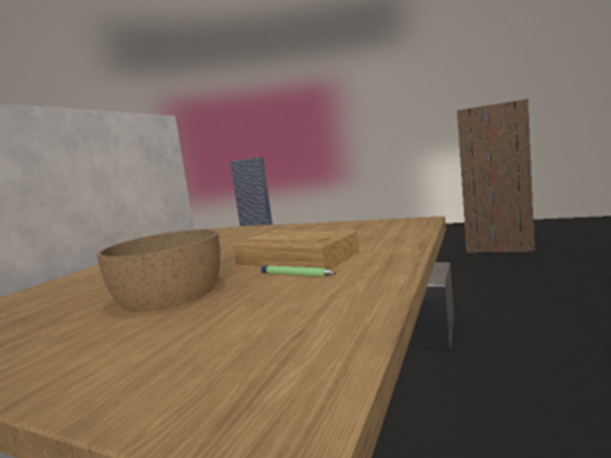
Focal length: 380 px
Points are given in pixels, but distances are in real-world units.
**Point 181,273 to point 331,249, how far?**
about 201 mm

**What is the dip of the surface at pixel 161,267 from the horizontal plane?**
about 87°

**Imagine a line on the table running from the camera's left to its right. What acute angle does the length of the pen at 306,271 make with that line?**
about 31°

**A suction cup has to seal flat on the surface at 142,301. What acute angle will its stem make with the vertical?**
about 68°

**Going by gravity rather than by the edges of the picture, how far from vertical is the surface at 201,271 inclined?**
about 10°

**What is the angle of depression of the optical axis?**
about 10°

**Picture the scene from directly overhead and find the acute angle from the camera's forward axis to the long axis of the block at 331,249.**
about 53°

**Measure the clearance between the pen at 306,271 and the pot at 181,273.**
about 58 mm

